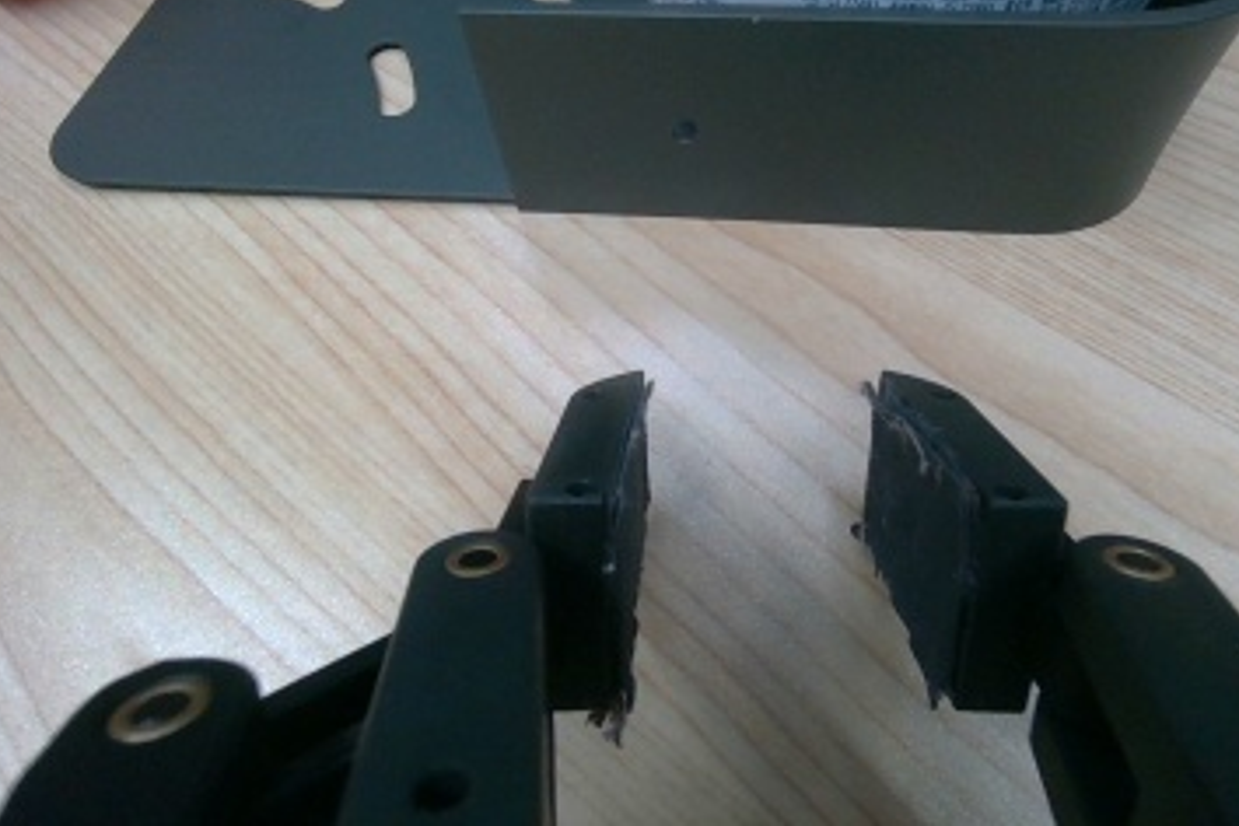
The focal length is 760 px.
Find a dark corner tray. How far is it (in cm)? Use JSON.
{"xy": [610, 103], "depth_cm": 12.1}
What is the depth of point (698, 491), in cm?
11.4
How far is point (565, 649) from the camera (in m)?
0.07
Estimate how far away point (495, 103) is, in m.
0.12
